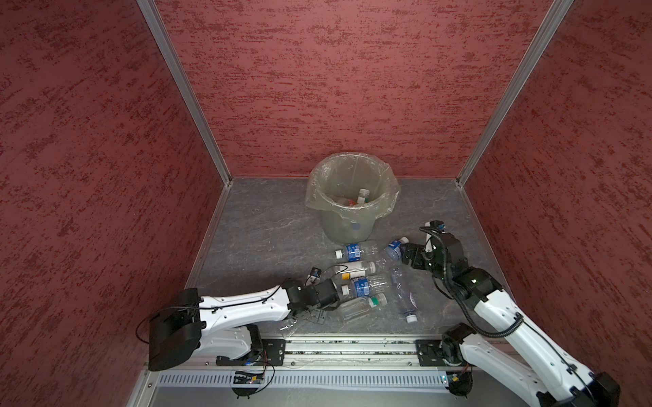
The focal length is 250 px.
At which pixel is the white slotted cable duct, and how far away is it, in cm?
(300, 378), 72.5 cm
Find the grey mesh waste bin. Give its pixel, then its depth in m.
(350, 191), 1.021 m
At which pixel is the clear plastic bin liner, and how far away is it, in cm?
(355, 188), 101.0 cm
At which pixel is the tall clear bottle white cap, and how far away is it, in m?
(406, 291), 0.885 m
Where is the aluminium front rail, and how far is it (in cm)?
(302, 351), 77.7 cm
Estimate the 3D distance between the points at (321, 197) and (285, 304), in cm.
35.7
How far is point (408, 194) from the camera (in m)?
1.18
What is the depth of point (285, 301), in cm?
54.1
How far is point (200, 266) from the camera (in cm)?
97.1
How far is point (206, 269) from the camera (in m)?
0.95
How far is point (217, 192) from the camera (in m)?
1.22
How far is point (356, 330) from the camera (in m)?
0.81
